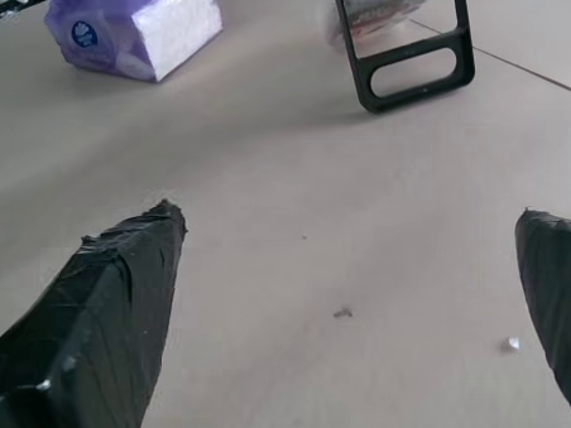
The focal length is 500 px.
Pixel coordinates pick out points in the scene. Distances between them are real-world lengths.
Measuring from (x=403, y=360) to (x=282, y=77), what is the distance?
0.220 metres

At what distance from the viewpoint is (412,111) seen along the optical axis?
290 mm

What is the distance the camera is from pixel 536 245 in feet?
0.299

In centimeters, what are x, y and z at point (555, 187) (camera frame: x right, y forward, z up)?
(12.9, 23.3, 1.3)

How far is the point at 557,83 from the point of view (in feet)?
0.929

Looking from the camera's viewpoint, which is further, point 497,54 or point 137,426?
point 497,54

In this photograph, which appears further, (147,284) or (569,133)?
(569,133)

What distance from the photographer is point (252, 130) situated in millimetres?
310

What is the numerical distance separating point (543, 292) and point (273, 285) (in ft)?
0.487

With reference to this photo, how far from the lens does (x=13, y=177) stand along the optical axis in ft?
1.099

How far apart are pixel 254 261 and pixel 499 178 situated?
128mm

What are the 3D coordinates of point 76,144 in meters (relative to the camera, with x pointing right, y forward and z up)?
(-0.145, 0.344, 0.049)

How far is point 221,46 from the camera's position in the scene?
395 millimetres

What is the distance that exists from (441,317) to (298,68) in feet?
0.698

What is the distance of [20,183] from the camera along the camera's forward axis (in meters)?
0.327

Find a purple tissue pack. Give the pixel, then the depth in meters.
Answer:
(134,15), 0.349 meters

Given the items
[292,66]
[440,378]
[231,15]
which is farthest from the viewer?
[231,15]

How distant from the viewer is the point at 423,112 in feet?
0.941
